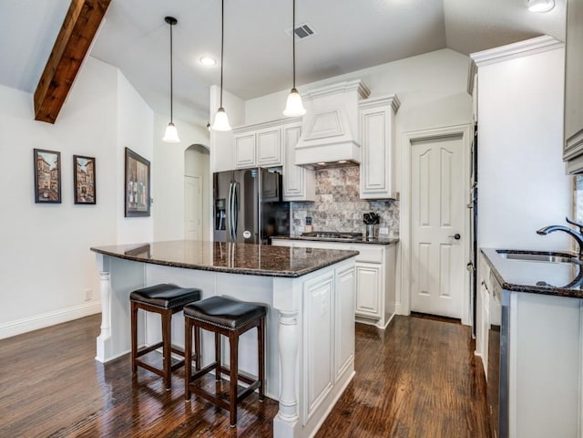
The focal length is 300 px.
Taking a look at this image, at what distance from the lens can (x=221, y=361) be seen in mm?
2170

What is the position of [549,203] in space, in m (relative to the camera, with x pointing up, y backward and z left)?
(0.12, -2.19, -1.89)

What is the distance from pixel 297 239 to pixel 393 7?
2543 millimetres

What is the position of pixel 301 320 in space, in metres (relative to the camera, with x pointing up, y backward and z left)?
(-0.54, -1.59, -0.05)

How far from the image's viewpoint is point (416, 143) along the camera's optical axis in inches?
144

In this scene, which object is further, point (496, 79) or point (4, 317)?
point (4, 317)

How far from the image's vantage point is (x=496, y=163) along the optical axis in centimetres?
234

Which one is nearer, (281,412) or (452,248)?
(281,412)

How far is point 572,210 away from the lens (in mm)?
2105

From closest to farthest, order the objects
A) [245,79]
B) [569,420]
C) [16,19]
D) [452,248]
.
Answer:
[569,420] → [16,19] → [452,248] → [245,79]

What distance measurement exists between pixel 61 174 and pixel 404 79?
13.7ft

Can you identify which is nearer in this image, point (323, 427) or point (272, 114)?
point (323, 427)

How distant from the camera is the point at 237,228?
392 centimetres

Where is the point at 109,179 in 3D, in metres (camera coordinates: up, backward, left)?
(0.50, -3.79, 2.31)

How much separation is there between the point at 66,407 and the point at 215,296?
1.10 m

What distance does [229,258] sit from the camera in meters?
1.87

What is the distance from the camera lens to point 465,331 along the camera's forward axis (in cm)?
310

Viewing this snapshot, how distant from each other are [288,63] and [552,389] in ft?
12.6

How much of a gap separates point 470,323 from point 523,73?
2433mm

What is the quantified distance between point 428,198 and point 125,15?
3742 mm

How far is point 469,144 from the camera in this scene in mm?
3260

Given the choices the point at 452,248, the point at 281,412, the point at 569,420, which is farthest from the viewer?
the point at 452,248

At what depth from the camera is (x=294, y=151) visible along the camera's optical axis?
403 cm
